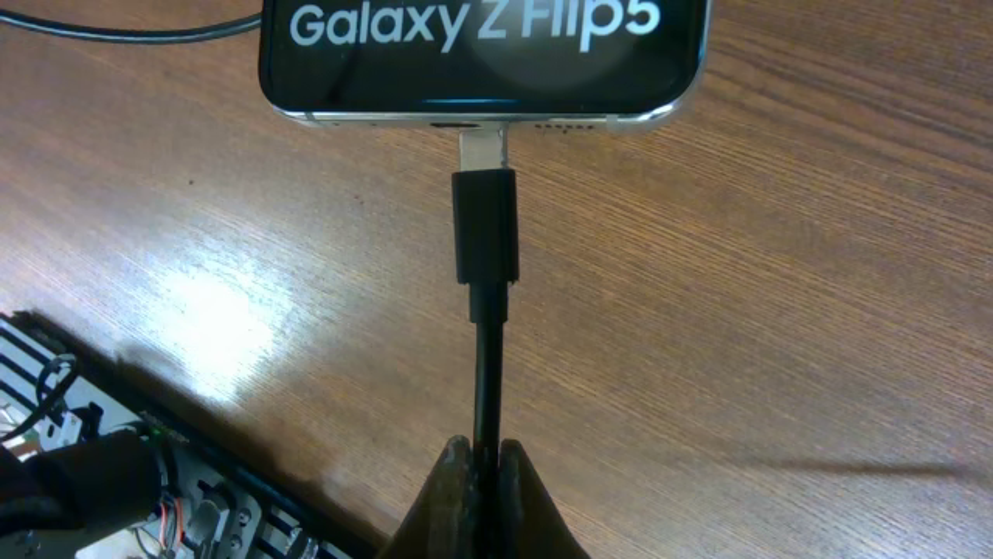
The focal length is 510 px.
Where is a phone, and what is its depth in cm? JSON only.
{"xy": [388, 62], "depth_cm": 7.8}
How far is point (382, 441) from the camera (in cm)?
32.0
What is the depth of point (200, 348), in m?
0.365
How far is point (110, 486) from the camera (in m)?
0.301
